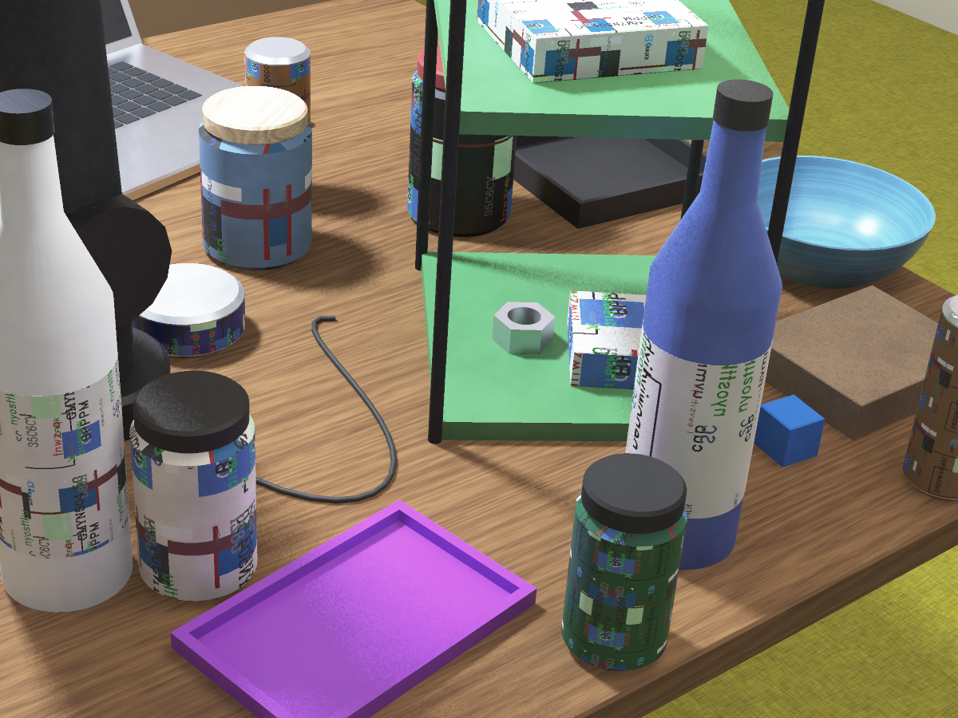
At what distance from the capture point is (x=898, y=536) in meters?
1.04

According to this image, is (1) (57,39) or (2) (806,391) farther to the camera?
(2) (806,391)

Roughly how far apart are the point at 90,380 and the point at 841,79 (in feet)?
10.56

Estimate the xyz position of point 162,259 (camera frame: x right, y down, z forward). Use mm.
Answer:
(-202, -64, 1041)

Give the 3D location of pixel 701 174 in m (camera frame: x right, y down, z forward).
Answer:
(0.194, -0.161, 1.419)

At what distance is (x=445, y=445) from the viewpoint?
3.599 feet

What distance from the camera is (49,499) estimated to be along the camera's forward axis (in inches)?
35.15

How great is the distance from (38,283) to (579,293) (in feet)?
1.53

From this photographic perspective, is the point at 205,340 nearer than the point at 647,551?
No

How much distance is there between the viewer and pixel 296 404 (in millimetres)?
1128

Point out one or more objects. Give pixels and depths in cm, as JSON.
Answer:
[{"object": "can", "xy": [195, 311], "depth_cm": 115.6}, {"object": "box", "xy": [604, 338], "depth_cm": 114.1}]

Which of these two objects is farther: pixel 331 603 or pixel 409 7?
pixel 409 7

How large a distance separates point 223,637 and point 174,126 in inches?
26.30

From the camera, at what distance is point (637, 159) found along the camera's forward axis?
1.48m

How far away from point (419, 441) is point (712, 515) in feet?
0.72

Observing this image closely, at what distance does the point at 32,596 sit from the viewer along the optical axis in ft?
3.06

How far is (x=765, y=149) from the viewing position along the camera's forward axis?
283.0cm

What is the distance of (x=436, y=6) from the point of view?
114.0 centimetres
